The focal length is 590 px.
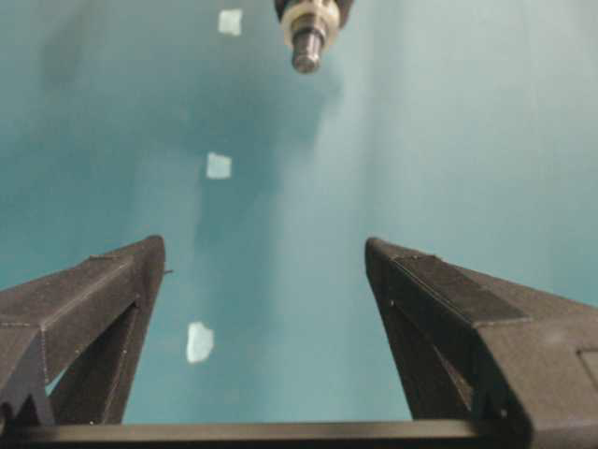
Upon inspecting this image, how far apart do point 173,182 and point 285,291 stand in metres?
0.079

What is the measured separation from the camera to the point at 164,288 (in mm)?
284

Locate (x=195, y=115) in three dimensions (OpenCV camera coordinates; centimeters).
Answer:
(-4.9, -5.6, 31.4)

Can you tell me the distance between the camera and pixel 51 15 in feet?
1.049

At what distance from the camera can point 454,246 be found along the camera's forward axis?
314 mm

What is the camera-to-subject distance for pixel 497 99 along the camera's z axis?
348 mm

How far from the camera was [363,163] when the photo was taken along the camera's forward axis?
0.321m

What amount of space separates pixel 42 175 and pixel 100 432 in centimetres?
23.5

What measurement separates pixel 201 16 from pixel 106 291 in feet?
0.829

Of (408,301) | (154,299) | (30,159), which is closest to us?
(408,301)

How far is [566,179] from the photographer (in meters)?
0.338

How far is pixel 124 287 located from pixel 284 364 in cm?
16.5

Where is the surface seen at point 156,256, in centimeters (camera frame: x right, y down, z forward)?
(-3.4, 0.9, 15.4)

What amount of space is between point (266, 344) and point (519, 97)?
0.209 meters

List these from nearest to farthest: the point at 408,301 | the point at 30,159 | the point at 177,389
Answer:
the point at 408,301
the point at 177,389
the point at 30,159

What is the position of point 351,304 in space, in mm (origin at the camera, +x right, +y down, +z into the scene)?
(32, 41, 295)

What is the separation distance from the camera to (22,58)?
309 mm

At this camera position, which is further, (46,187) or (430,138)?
(430,138)

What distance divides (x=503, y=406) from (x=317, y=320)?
202 millimetres

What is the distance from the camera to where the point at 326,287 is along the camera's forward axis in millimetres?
296

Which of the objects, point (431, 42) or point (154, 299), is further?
point (431, 42)

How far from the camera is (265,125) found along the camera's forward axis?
0.319m
